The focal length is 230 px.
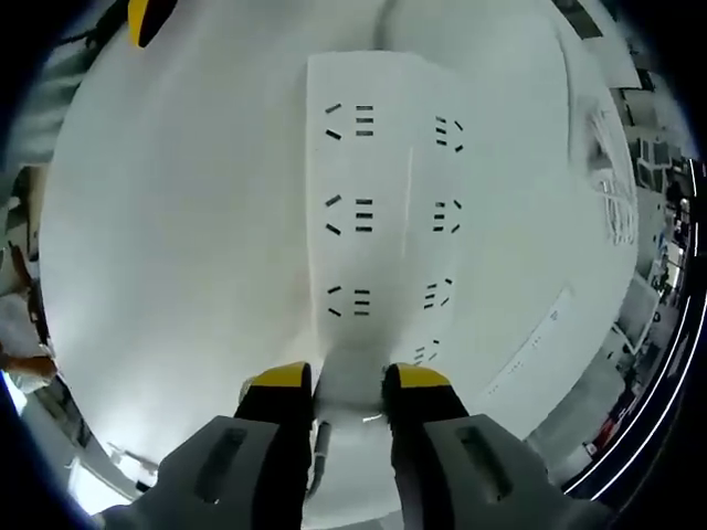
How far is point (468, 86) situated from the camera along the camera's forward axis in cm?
11.5

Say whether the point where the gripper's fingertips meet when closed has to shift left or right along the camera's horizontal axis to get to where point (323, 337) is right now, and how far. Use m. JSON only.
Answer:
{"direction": "left", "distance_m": 0.028}

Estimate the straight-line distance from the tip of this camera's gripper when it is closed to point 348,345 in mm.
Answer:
17

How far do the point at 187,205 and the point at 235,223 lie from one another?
0.04 metres

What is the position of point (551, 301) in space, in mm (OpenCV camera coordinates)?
(243, 45, 206)

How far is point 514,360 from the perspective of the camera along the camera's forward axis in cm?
22.6

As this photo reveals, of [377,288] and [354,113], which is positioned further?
[377,288]

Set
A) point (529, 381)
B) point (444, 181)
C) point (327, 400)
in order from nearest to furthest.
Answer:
point (327, 400)
point (444, 181)
point (529, 381)

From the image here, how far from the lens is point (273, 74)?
100 millimetres

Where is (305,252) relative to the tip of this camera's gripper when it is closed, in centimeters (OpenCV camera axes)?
(-3.9, -6.3, 1.3)

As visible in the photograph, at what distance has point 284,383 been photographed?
8.2 cm

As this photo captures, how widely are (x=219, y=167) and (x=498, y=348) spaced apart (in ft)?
0.97

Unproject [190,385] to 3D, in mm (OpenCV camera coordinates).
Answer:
(-155, 117, 165)

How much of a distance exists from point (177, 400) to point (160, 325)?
0.356 feet

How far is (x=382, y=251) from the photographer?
0.12 metres

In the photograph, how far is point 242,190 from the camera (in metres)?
0.12

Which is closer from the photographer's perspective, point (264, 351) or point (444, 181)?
point (444, 181)

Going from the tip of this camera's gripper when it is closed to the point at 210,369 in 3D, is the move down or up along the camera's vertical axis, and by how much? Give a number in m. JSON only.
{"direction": "down", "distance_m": 0.034}

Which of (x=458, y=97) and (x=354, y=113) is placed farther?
(x=458, y=97)

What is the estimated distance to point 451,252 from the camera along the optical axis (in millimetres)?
134

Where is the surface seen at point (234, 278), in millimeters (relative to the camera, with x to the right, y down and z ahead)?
(-76, 9, 139)

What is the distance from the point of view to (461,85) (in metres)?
0.11

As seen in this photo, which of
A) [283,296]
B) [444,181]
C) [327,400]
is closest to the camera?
[327,400]

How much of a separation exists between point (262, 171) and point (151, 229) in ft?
0.30

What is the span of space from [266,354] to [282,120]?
0.16 m

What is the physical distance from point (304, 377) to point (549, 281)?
0.26m

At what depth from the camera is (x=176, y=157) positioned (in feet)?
0.35
